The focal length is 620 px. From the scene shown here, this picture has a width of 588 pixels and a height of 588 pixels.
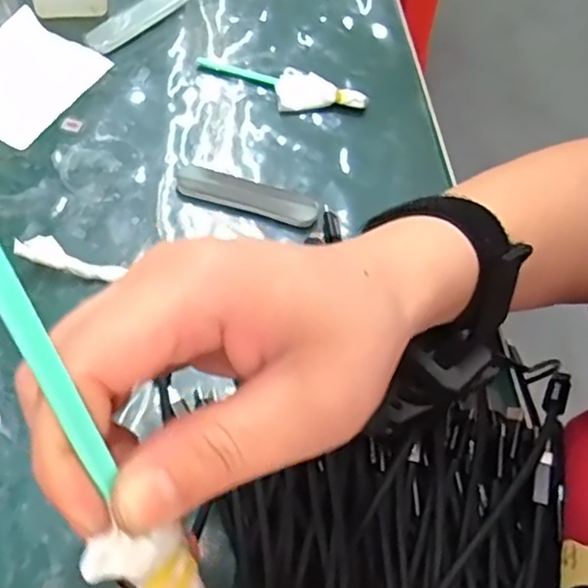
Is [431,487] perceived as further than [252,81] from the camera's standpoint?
No

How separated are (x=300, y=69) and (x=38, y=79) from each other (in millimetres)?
180

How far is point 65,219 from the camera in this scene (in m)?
0.348

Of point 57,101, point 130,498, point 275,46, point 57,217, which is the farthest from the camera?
point 275,46

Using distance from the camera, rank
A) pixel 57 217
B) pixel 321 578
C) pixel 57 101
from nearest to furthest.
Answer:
1. pixel 321 578
2. pixel 57 217
3. pixel 57 101

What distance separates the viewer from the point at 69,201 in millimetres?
354

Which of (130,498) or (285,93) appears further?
(285,93)

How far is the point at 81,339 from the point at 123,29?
14.03 inches

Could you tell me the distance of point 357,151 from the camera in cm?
39.7

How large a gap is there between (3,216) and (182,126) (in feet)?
0.404

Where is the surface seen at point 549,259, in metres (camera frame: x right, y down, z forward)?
(0.108, -0.016, 0.279)

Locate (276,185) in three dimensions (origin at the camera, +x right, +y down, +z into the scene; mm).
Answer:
(-11, -67, 377)

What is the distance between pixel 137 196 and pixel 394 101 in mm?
186

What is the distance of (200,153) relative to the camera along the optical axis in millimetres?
376

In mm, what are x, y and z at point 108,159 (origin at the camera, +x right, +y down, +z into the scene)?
(-115, -84, 372)

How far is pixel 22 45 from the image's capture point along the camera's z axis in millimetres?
404

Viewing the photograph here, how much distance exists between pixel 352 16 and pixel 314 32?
33mm

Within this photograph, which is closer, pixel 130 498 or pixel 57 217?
pixel 130 498

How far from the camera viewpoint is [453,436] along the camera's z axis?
0.296m

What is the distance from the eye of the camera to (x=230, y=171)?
371mm

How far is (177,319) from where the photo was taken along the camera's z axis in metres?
0.139

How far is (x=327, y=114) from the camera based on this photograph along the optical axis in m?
0.404

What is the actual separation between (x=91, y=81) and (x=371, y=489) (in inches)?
12.05
